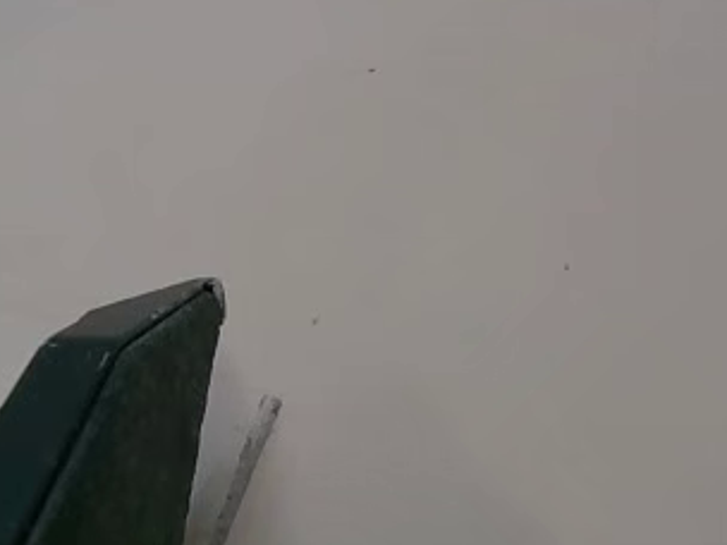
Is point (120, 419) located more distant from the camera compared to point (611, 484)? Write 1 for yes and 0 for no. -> 0
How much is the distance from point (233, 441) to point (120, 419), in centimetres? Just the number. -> 3.9
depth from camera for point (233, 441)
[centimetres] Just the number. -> 11.3
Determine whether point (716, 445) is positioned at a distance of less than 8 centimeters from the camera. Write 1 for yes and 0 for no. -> 0
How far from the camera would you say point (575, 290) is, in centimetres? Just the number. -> 12.9
